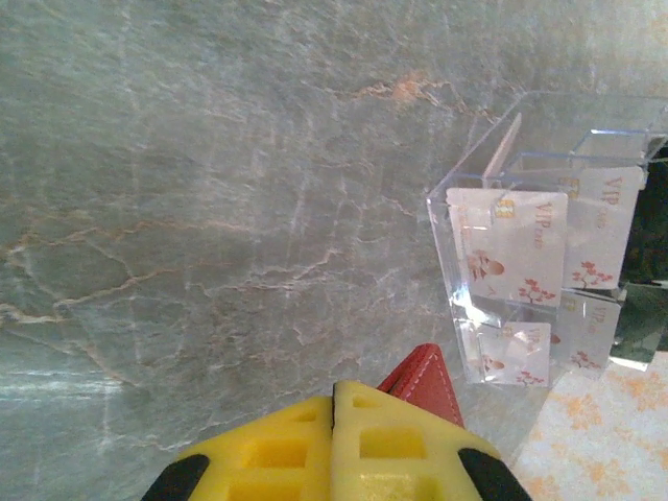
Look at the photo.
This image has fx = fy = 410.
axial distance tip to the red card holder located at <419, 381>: 2.1 centimetres
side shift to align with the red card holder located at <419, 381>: Right by 2.4 centimetres
